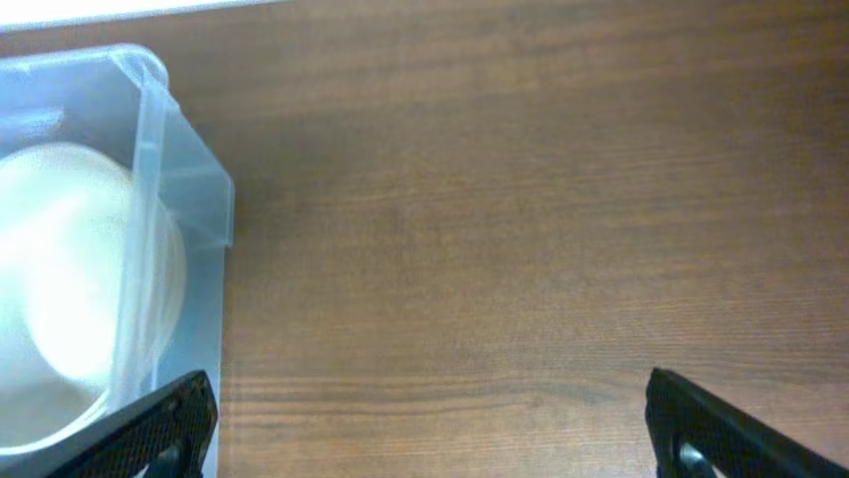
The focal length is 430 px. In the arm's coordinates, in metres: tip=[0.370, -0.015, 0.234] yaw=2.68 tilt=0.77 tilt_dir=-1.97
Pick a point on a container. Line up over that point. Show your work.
Container: pixel (86, 98)
Spot straight below the gripper: (439, 391)
Gap right in the picture ≈ -0.248 m
Gap up in the picture ≈ 0.193 m
Picture right, in the arm's axes = (cos(yaw), sin(yaw)) = (cos(2.68), sin(2.68)) = (-0.895, 0.445)
Picture up, in the arm's axes = (-sin(yaw), cos(yaw)) = (-0.445, -0.895)
Move = gap right × picture right + gap up × picture up = -0.248 × (-0.895, 0.445) + 0.193 × (-0.445, -0.895) = (0.136, -0.283) m
New position = tip + move = (0.370, -0.015) + (0.136, -0.283) = (0.506, -0.298) m
Distance to move = √(0.136² + (-0.283)²) = 0.314 m
Lined up before the move (within 0.02 m)? 0.314 ≥ 0.02, so no
